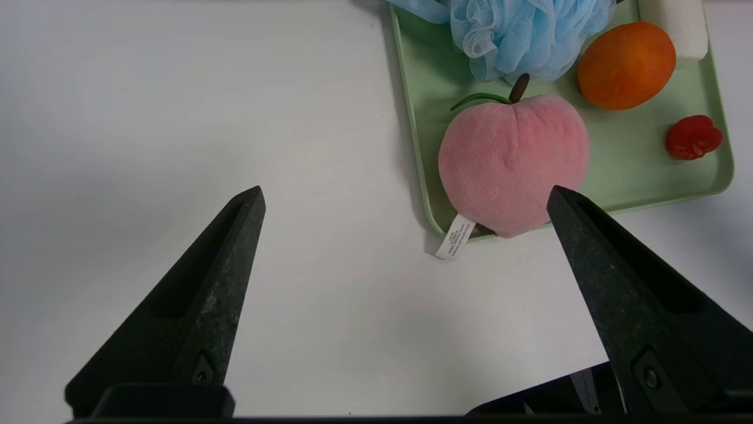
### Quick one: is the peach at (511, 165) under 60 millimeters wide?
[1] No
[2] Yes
[1]

